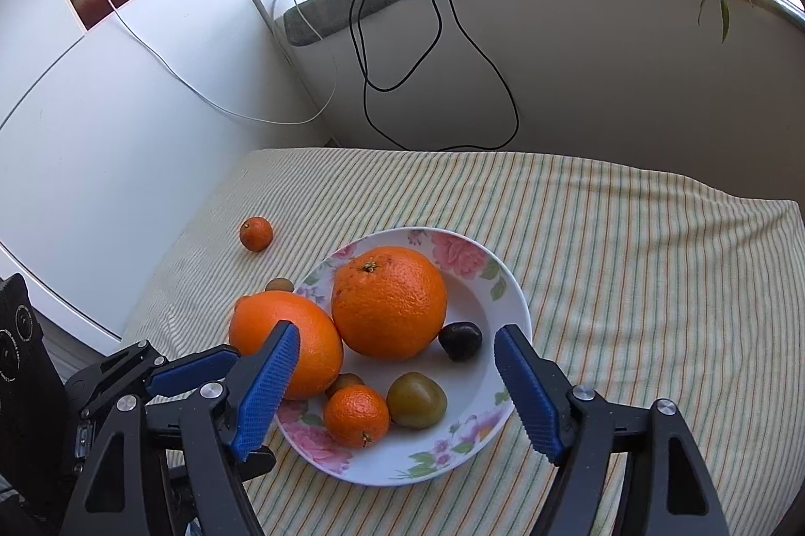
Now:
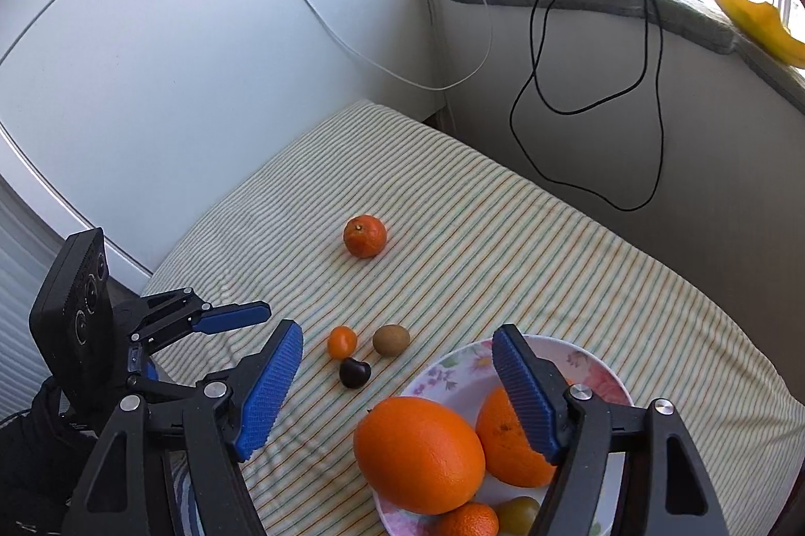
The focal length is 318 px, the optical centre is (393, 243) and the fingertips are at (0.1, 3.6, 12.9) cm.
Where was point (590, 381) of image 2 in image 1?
[437, 249]
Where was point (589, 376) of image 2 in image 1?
[435, 247]
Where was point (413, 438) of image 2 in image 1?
[269, 320]
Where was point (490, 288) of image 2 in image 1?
[350, 228]
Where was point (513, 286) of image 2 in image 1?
[367, 220]
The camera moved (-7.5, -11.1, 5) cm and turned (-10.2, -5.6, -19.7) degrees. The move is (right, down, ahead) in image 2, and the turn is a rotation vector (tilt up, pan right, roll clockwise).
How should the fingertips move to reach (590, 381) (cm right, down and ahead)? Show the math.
Match in image 1: (437, 249)
Lens distortion: too large to triangulate
Depth ≈ 16.7 cm
Right of the camera ≈ 13.1 cm
Down from the camera ≈ 9.2 cm
From the fingertips = (right, down, depth) − fingertips = (13.1, 9.2, 16.7) − (0.1, 3.6, 12.9) = (13.0, 5.6, 3.8) cm
If I closed now, would that point be between the fingertips? no
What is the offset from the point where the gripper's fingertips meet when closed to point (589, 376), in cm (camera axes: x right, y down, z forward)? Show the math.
Match in image 1: (435, 247)
Lens distortion: too large to triangulate
Depth ≈ 16.8 cm
Right of the camera ≈ 13.0 cm
Down from the camera ≈ 8.9 cm
From the fingertips = (right, down, depth) − fingertips = (13.0, 8.9, 16.8) − (0.1, 3.6, 12.9) = (12.9, 5.3, 3.9) cm
If I closed now, would that point be between the fingertips? no
